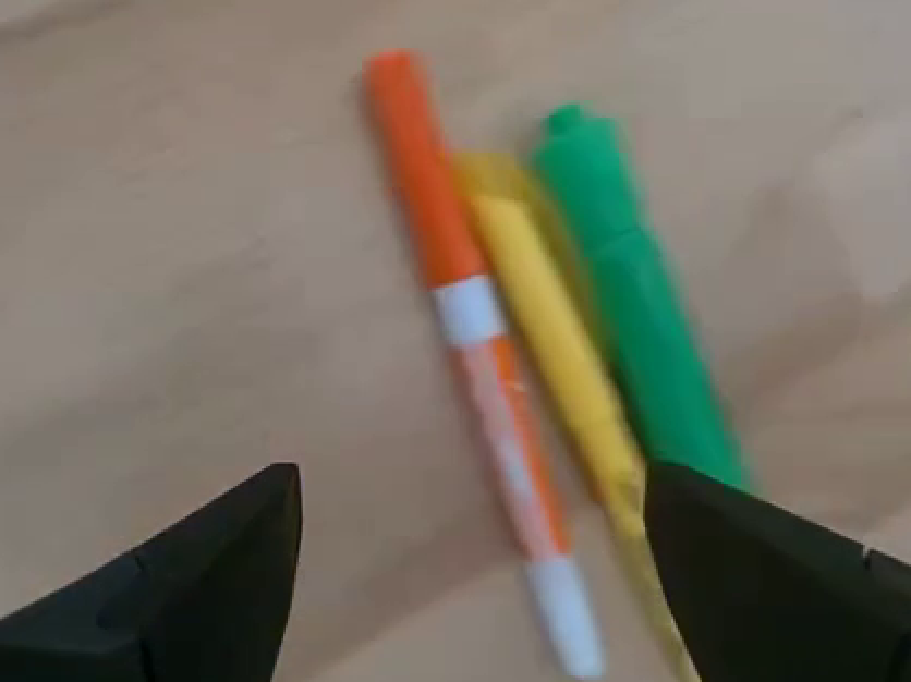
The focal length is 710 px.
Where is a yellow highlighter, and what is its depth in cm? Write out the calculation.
Location: (489, 173)
Opposite edges: (567, 425), (620, 404)
Size in the image = sqrt((620 - 567)^2 + (425 - 404)^2) = 57 px
True size ≈ 1.2 cm
Distance from the camera = focal length * true size / size in the image = 710 * 1.2 / 57 = 14.9 cm
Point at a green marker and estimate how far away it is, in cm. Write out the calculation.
Location: (580, 164)
Opposite edges: (603, 316), (674, 289)
Size in the image = sqrt((674 - 603)^2 + (316 - 289)^2) = 76 px
True size ≈ 1.7 cm
Distance from the camera = focal length * true size / size in the image = 710 * 1.7 / 76 = 15.9 cm
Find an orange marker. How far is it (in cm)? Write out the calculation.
Location: (456, 269)
Opposite edges: (383, 53), (589, 678)
Size in the image = sqrt((589 - 383)^2 + (678 - 53)^2) = 658 px
True size ≈ 14.4 cm
Distance from the camera = focal length * true size / size in the image = 710 * 14.4 / 658 = 15.5 cm
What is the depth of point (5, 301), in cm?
13.2
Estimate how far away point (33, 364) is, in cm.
13.4
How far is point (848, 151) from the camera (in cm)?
18.0
